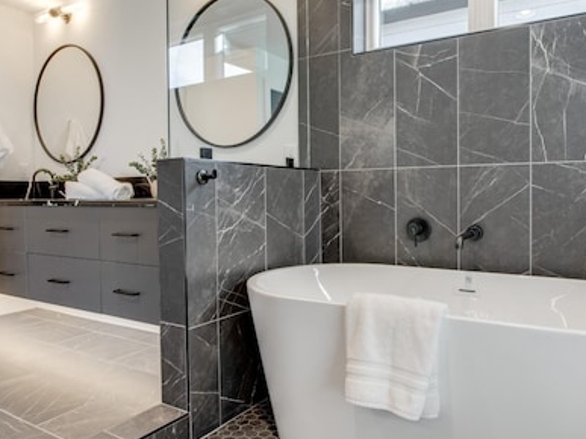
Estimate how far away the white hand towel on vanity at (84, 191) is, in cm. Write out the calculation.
Edges: (64, 194), (105, 197)
Actual span ≈ 25.1 cm
Span in pixels = √((105 - 64)² + (197 - 194)²) = 41 px
Focal length ≈ 460 px
Depth = focal length × actual span / span in pixels = 460 × 25.1 / 41 = 281.6 cm
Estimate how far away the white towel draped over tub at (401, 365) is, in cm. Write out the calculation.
Edges: (396, 295), (397, 416)
Actual span ≈ 35.1 cm
Span in pixels = √((397 - 396)² + (416 - 295)²) = 121 px
Depth = focal length × actual span / span in pixels = 460 × 35.1 / 121 = 133.4 cm
